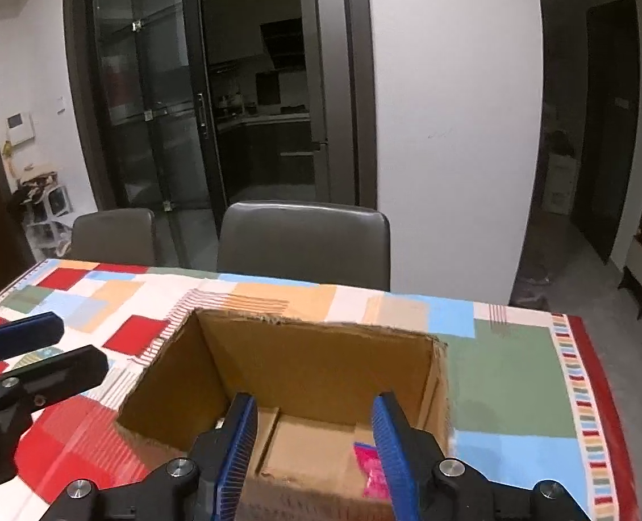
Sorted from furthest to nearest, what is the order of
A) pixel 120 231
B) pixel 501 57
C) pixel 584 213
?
pixel 584 213
pixel 501 57
pixel 120 231

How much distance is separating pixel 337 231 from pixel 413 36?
82.3 cm

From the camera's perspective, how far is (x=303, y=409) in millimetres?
354

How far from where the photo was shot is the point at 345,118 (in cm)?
132.2

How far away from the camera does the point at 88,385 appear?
0.116 metres

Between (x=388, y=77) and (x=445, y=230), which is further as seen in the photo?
(x=445, y=230)

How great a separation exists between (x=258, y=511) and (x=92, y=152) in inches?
78.60

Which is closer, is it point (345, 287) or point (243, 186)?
point (345, 287)

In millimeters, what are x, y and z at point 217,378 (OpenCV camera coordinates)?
(-115, 129, 361)

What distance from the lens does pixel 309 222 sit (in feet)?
2.243

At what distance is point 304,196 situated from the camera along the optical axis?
3172 millimetres

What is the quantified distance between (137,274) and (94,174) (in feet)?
4.431

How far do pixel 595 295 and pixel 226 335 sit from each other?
227.5cm

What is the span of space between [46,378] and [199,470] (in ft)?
0.267

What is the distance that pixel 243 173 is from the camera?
347.5 centimetres

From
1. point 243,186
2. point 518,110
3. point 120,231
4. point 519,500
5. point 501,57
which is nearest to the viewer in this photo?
point 519,500

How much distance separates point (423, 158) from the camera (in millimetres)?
1184

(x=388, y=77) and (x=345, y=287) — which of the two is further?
(x=388, y=77)

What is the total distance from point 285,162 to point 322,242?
9.383ft

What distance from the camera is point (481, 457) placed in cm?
30.5

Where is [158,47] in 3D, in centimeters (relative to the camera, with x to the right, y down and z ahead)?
(-74.4, -103.2, 130.2)

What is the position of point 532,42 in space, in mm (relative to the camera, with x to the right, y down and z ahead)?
(697, -761, 850)

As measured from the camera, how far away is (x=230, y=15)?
2.847 meters
